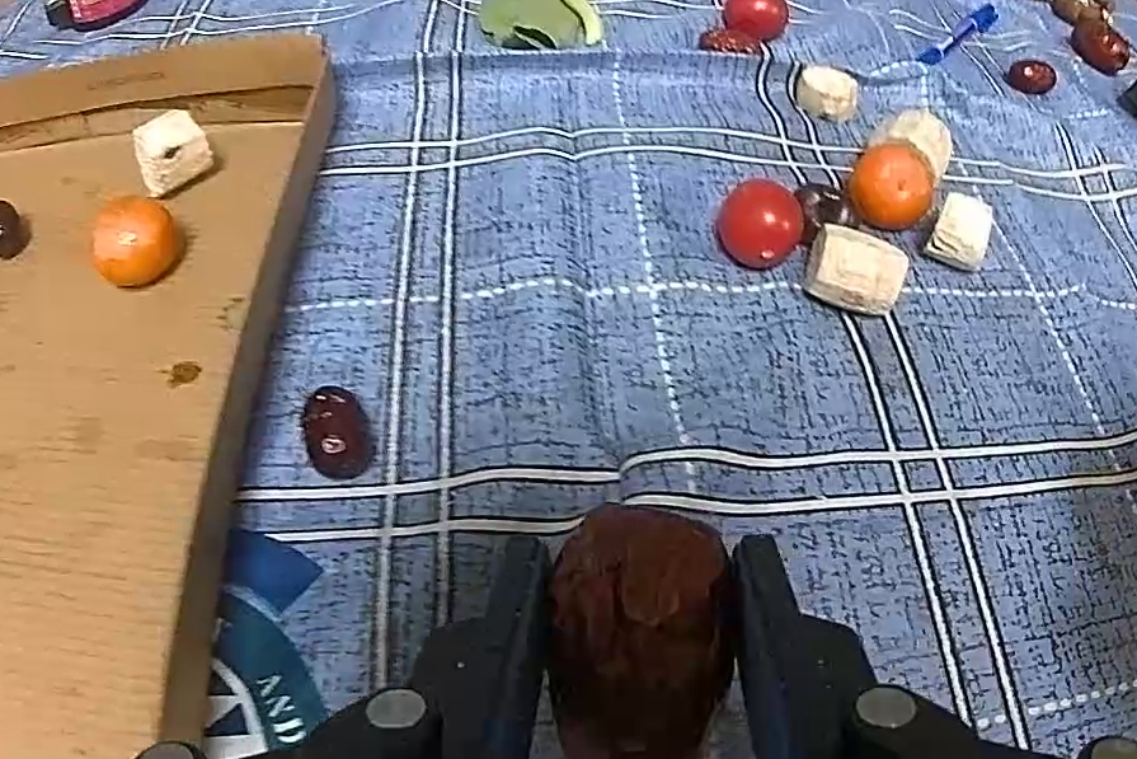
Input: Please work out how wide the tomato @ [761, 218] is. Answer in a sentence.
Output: Measured across, the tomato @ [761, 218] comes to 3.1 centimetres.
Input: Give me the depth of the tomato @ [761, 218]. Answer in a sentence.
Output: The tomato @ [761, 218] is at a depth of 25.8 centimetres.
